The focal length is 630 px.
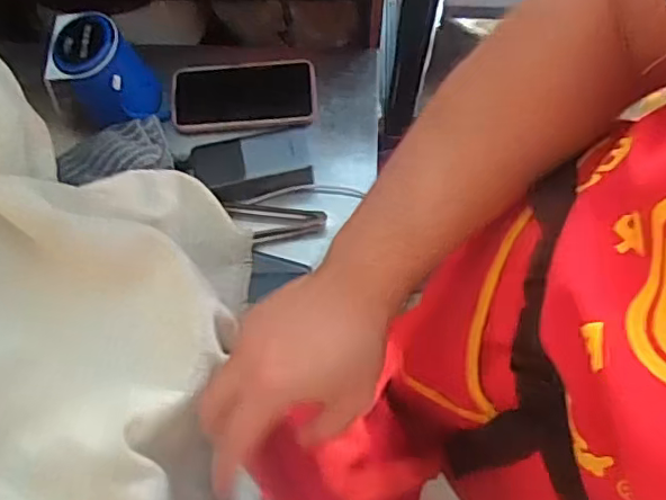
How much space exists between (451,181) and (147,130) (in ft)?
1.50

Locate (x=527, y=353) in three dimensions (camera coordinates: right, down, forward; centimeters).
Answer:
(11.3, 6.0, 36.8)

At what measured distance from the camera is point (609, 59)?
14.65 inches

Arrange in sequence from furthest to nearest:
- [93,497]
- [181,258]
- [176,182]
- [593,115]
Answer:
[176,182], [181,258], [93,497], [593,115]

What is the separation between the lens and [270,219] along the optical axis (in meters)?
0.73

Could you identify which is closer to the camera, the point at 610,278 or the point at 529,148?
the point at 610,278

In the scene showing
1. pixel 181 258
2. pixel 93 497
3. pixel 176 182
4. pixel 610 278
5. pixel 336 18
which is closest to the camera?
pixel 610 278

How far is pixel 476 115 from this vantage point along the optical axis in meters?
0.39

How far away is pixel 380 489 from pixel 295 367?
0.15 m

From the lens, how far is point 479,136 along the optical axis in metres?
0.39

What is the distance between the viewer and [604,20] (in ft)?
1.19

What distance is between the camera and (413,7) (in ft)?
3.32

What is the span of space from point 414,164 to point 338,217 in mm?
338

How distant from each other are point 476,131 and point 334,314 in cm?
14.3

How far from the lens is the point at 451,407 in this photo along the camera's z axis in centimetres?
47.4

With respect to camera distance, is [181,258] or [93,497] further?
[181,258]

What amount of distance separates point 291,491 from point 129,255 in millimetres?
256

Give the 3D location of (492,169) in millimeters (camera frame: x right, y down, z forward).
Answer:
(99, -50, 393)

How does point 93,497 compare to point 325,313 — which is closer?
point 325,313

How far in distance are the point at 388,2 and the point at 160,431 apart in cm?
76.7

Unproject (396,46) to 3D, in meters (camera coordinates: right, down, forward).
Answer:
(0.108, -0.345, 1.075)

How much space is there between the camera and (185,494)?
0.55 metres

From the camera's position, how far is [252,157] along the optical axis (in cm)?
68.5
